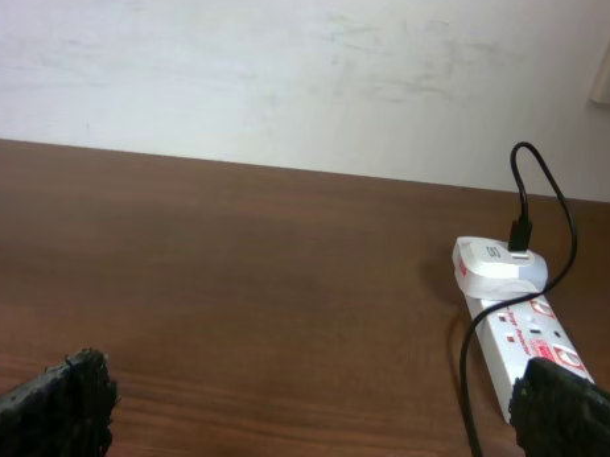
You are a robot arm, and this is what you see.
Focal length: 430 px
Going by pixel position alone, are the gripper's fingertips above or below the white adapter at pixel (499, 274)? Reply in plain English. In the frame, the gripper's fingertips are below the white adapter at pixel (499, 274).
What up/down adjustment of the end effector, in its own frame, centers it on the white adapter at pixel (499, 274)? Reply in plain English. Move 0.11 m down.
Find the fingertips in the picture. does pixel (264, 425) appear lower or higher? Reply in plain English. Pixel (264, 425) is lower in the picture.
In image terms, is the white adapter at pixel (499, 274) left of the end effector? no
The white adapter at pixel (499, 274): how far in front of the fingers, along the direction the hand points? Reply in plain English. 0.23 m more.
